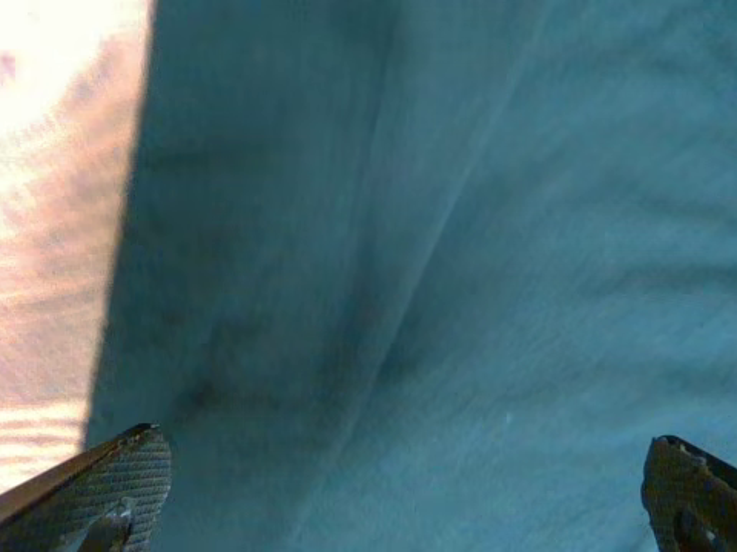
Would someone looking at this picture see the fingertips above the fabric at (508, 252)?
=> no
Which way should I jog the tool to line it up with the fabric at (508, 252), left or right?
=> right
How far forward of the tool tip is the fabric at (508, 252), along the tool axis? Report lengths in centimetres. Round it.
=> approximately 11 cm
